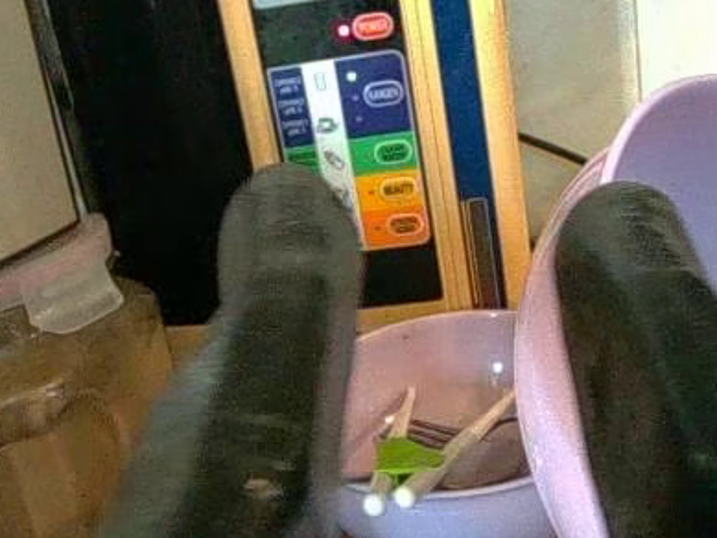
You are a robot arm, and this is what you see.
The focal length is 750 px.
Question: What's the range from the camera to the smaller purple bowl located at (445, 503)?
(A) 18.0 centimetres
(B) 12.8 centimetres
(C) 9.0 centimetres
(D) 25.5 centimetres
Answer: (D)

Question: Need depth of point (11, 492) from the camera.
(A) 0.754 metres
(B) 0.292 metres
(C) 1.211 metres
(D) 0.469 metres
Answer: (B)

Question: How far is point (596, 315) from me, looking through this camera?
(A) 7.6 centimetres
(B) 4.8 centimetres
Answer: (A)

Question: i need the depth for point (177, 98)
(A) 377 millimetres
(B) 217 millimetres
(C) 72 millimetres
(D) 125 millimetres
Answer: (A)

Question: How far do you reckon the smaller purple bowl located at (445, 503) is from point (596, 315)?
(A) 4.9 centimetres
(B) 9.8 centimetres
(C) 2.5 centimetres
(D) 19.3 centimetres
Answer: (D)

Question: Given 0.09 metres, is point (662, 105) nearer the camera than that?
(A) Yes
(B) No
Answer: (B)

